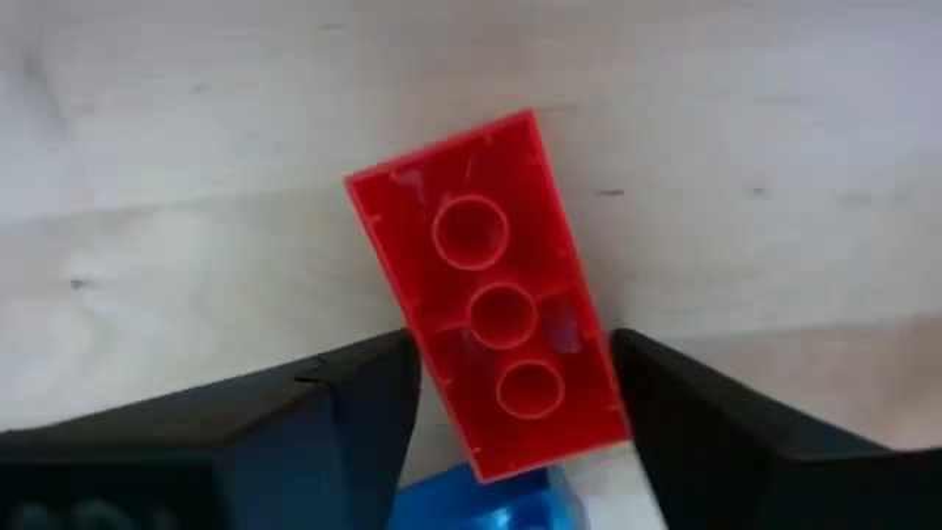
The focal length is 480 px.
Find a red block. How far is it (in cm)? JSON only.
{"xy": [459, 208], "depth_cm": 8.4}
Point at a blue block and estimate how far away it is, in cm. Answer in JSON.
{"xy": [521, 502], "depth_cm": 10.4}
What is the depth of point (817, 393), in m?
0.118
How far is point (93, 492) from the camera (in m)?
0.035
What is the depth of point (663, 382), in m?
0.083
